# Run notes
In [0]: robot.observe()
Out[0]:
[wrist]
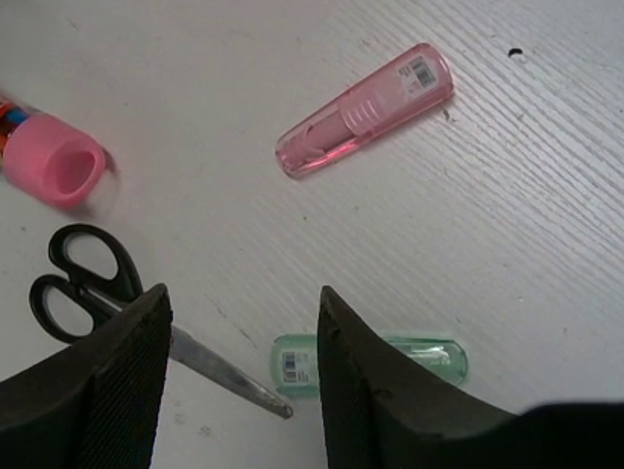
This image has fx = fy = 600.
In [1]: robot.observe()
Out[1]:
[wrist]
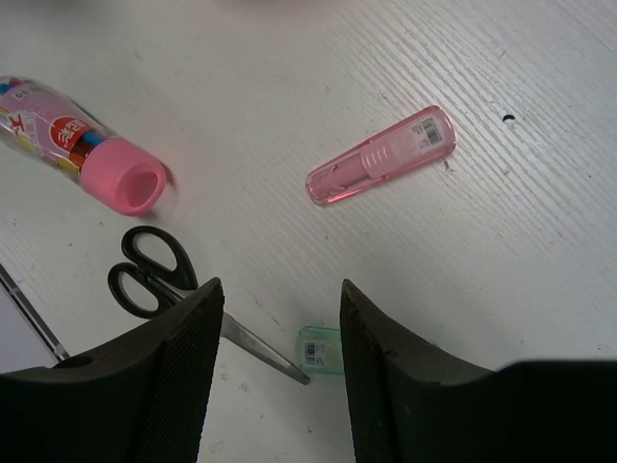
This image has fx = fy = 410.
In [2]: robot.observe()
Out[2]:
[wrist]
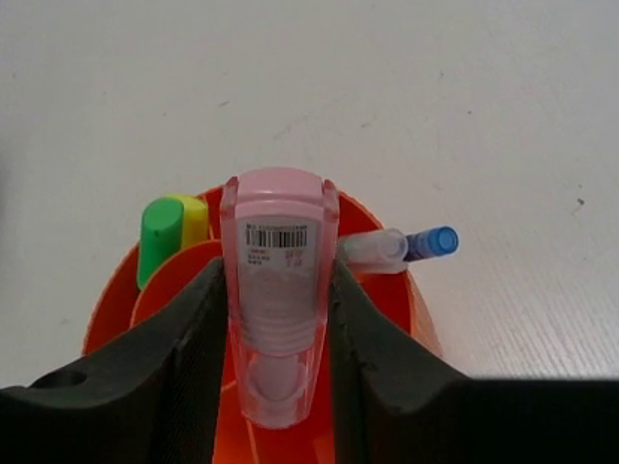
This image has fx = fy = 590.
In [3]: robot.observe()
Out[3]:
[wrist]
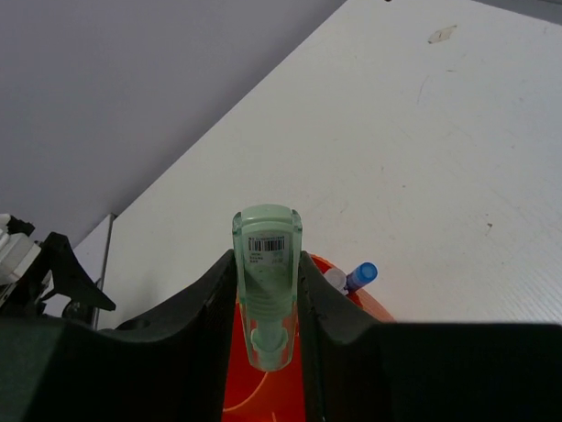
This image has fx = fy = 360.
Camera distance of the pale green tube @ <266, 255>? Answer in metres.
0.135 m
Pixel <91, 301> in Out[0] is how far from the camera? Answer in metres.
0.309 m
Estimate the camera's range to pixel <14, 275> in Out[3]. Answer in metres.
0.324 m
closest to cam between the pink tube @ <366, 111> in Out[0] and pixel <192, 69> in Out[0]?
the pink tube @ <366, 111> in Out[0]
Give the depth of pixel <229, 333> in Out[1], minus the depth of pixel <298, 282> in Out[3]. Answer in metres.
0.133 m
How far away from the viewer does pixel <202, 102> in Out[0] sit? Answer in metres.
0.302 m
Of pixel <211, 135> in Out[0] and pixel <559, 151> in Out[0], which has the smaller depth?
pixel <559, 151> in Out[0]
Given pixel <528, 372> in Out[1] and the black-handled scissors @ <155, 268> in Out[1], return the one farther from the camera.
the black-handled scissors @ <155, 268> in Out[1]
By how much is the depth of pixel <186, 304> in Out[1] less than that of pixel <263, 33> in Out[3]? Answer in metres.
0.540 m
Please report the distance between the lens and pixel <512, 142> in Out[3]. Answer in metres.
0.293 m
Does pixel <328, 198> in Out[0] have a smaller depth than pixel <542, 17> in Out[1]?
no
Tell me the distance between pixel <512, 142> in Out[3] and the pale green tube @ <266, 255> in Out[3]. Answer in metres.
0.262 m
